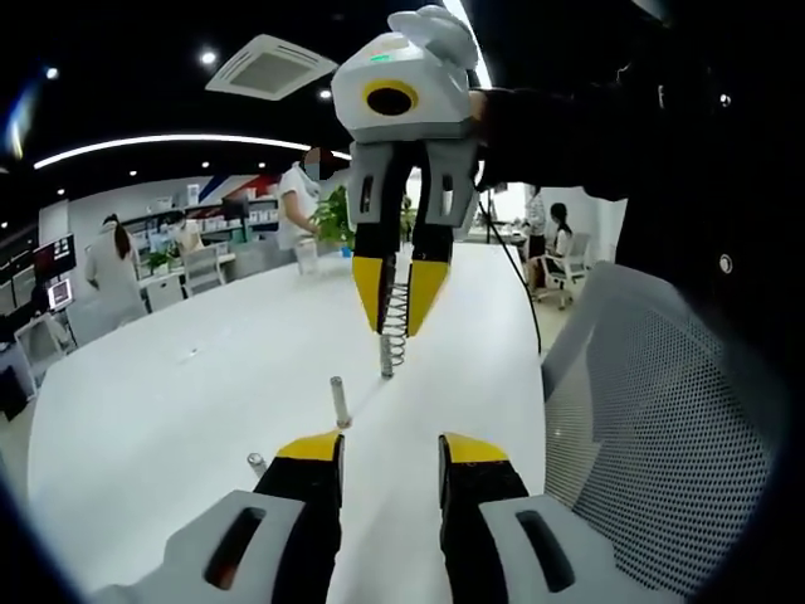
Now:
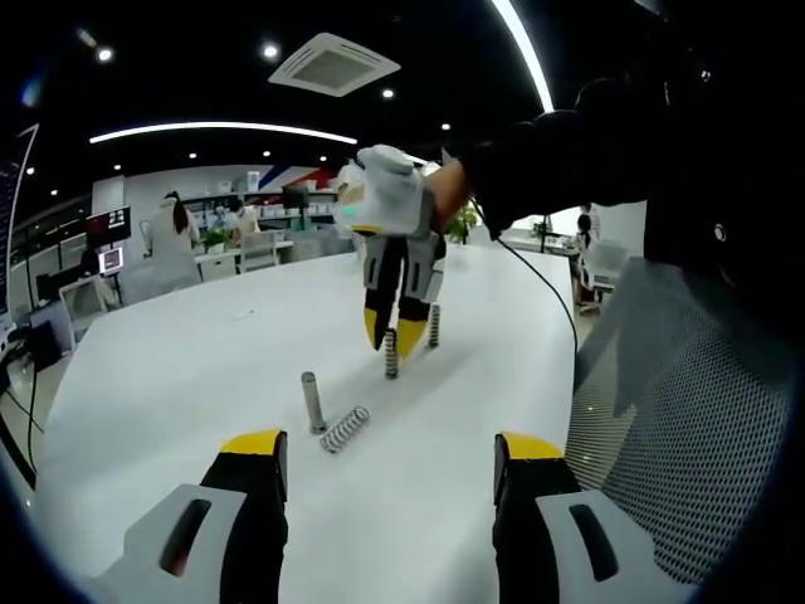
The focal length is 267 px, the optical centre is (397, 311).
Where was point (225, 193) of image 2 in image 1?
[166, 209]
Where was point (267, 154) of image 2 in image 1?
[206, 165]
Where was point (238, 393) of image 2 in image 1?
[193, 460]
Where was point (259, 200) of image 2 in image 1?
[200, 213]
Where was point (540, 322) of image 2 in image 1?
[499, 330]
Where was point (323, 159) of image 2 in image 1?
[262, 165]
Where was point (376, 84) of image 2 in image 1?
[314, 86]
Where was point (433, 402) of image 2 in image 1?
[397, 450]
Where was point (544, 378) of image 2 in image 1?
[512, 401]
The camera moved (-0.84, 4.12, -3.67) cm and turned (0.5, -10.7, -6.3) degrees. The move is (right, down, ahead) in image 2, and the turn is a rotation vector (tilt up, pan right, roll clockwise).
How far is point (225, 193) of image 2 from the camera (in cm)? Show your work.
In image 1: (166, 209)
Lens distortion: too large to triangulate
Depth by eye ≈ 396.3 cm
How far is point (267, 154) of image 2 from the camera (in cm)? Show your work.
In image 1: (206, 165)
Lens distortion: too large to triangulate
Depth by eye ≈ 456.4 cm
